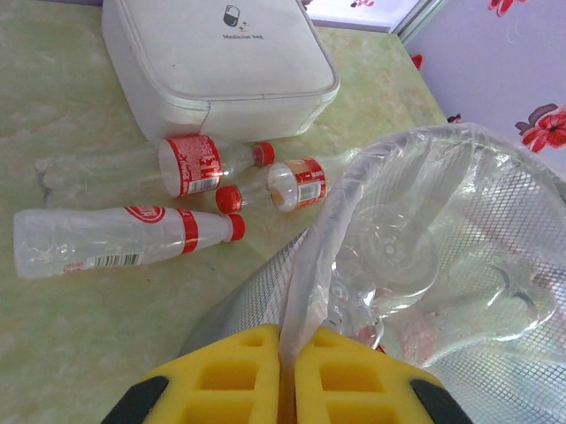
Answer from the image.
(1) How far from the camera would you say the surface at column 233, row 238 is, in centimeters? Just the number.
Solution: 37.7
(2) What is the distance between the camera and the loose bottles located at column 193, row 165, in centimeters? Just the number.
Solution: 35.0
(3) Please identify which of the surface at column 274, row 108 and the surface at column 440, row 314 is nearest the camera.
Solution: surface at column 440, row 314
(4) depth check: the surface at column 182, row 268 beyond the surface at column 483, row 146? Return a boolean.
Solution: True
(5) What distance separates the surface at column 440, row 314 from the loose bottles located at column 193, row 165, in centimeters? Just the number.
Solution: 25.7
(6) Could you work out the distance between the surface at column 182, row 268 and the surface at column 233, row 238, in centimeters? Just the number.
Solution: 6.2
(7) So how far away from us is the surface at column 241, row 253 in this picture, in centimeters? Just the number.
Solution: 40.1
